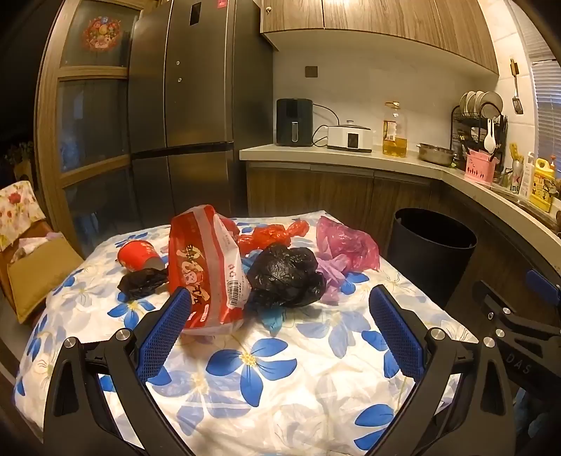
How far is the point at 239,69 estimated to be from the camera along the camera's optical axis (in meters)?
0.831

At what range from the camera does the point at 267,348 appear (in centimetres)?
24.3

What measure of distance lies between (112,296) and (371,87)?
65.19 inches

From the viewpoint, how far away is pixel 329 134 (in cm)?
113.7

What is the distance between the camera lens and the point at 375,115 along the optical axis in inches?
48.42

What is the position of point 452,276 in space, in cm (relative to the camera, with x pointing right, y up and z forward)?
(36.3, -10.2, 34.3)

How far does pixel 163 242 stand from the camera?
473 mm

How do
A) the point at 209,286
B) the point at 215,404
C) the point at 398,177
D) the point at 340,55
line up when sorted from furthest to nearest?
the point at 340,55
the point at 398,177
the point at 209,286
the point at 215,404

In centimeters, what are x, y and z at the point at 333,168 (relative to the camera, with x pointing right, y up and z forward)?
(24.2, 26.9, 94.1)

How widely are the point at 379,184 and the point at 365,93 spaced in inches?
30.40

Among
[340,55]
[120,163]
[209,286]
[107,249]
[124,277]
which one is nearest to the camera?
[209,286]

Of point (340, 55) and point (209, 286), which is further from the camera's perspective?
point (340, 55)

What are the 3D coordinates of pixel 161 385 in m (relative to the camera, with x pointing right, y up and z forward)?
(-0.134, -0.178, 0.168)

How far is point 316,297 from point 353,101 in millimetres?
1417

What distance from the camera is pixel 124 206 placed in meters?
1.149

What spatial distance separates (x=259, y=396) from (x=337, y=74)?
5.361ft

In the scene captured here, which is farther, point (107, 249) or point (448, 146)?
point (448, 146)

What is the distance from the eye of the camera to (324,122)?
1.340 metres

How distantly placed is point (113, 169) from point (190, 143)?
1.940ft

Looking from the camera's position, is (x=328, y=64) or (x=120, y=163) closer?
(x=120, y=163)

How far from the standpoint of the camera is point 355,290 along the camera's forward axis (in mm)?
336

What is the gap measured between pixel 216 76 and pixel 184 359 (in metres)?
0.999

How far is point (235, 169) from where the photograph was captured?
3.292ft
